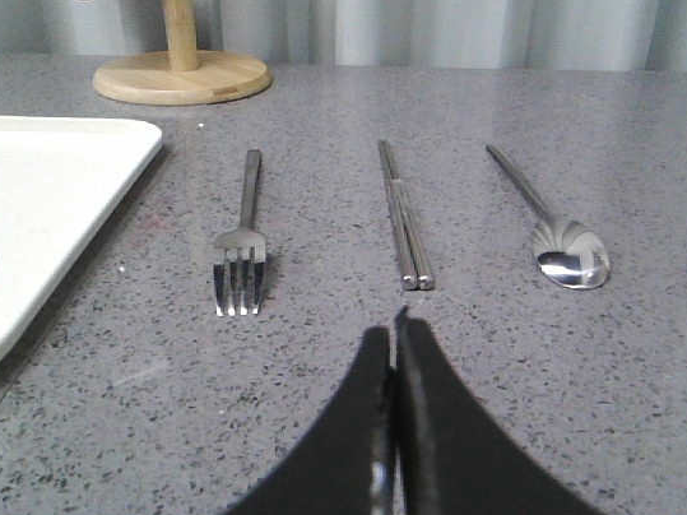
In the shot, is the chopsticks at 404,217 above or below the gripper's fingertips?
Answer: above
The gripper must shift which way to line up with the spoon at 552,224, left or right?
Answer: right
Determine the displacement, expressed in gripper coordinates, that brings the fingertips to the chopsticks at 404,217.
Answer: 0.006 metres to the right, then 0.062 metres down, then 0.226 metres forward
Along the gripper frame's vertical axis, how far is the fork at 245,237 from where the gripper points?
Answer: 0.054 metres down
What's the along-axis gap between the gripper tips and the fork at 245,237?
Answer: about 0.181 metres
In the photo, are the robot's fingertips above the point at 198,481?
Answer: yes
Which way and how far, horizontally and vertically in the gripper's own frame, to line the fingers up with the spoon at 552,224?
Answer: 0.085 metres to the right, then 0.061 metres down
